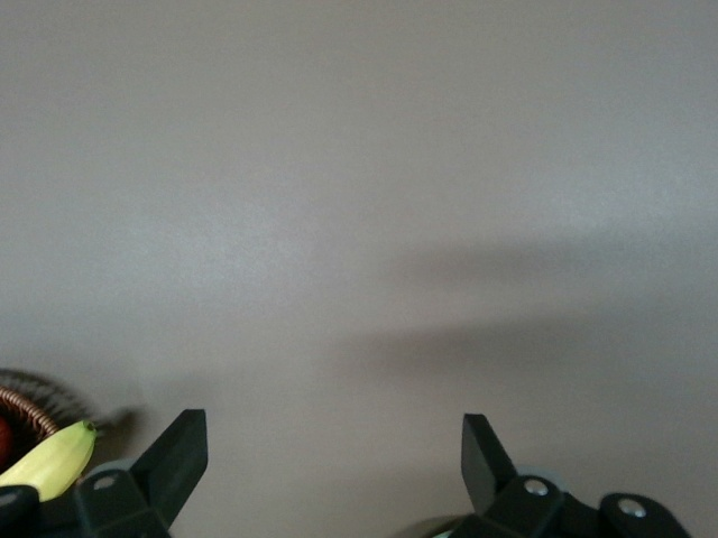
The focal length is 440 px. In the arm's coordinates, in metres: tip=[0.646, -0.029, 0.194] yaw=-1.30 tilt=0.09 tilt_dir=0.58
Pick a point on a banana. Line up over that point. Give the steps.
Banana: pixel (56, 462)
Going straight down, the gripper lands at: (357, 349)
Error right in the picture: about -0.213 m
Error up in the picture: about -0.068 m
Picture right, in the arm's axes = (cos(yaw), sin(yaw)) = (cos(-1.30), sin(-1.30)) = (0.267, -0.964)
Picture up, in the arm's axes = (-sin(yaw), cos(yaw)) = (0.964, 0.267)
Move = error right * picture right + error up * picture up = -0.213 * (0.267, -0.964) + (-0.068) * (0.964, 0.267) = (-0.122, 0.187) m
Target = tip + move = (0.646, -0.029) + (-0.122, 0.187) = (0.524, 0.158) m
Distance to move = sqrt((-0.122)^2 + 0.187^2) = 0.223 m
Lined up to begin with (within 0.02 m)? 0.223 >= 0.02, so no
